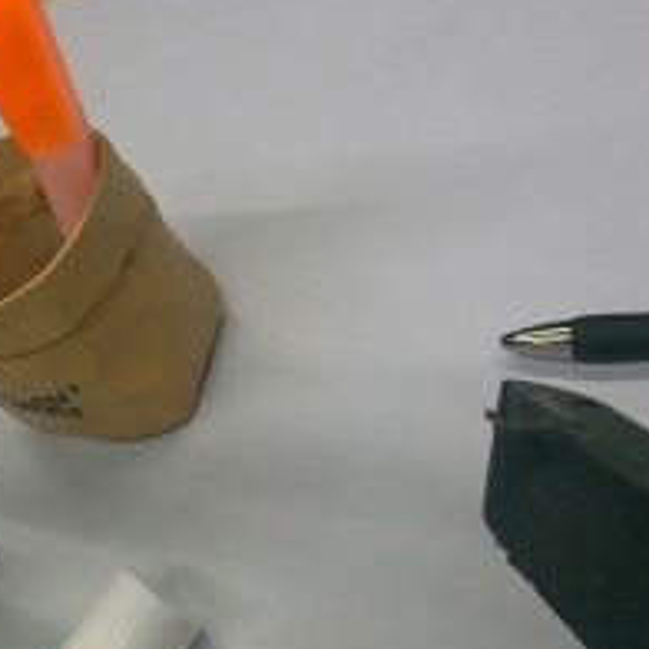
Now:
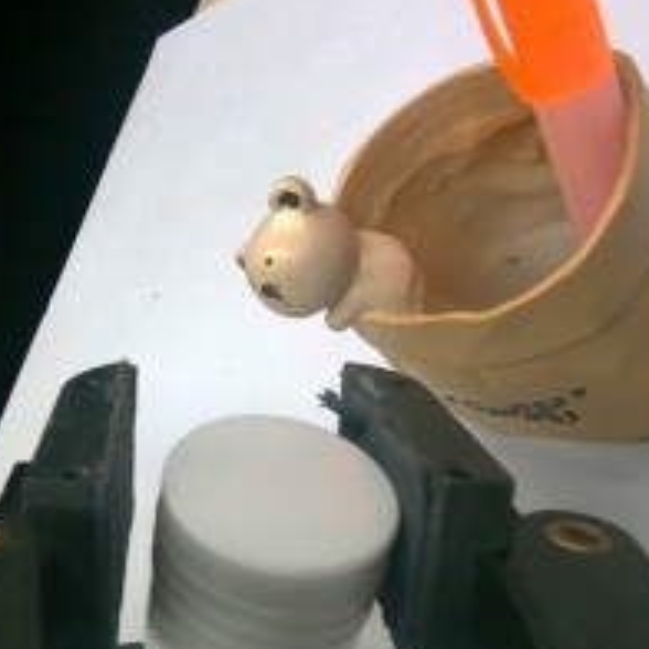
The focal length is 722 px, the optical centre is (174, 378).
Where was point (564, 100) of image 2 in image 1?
[48, 154]
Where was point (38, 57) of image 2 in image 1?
out of view
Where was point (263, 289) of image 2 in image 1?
out of view
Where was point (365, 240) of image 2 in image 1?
out of view
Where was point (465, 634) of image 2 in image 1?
on the gripper
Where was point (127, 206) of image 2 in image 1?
out of view
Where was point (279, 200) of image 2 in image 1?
out of view
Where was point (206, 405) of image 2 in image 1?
out of view
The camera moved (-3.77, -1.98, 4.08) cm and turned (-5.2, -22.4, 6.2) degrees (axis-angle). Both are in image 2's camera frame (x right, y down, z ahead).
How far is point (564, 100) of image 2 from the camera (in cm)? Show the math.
Match in image 1: (48, 154)
Lens distortion: small
Without the rotation = (48, 154) rotated by (5.2, 22.4, -6.2) degrees = (306, 79)
Shift in x = 306 - 564 = -258 px
Pixels from centre = 306 - 174 = 132 px
Depth = (focal length × move right - pixels from centre × move ahead) / shift = (722 × (-3.77) - 132 × 4.08) / (-258) = (-2721.94 - 538.56) / (-258) = -3260.5 / (-258) = 12.6 cm
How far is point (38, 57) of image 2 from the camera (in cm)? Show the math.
Match in image 1: out of view, so can't triangulate
Depth ≈ 112.9 cm
